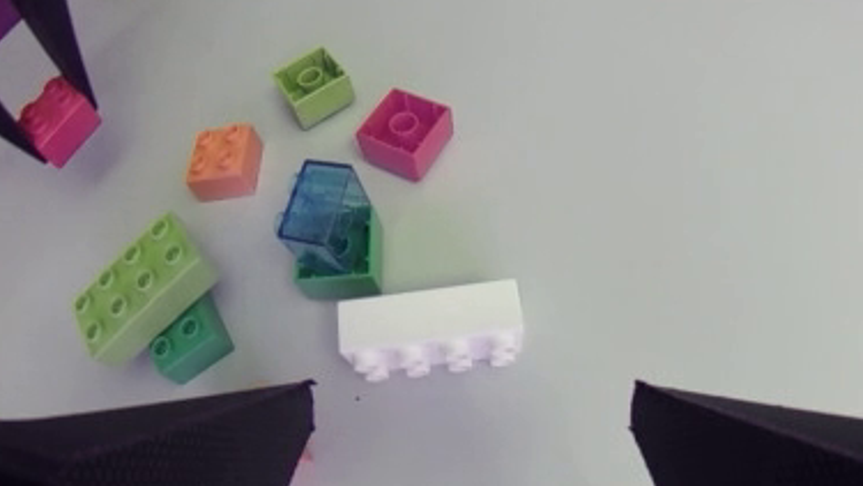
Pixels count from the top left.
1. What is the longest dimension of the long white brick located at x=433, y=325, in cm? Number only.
6
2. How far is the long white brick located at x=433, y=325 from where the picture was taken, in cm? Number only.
17
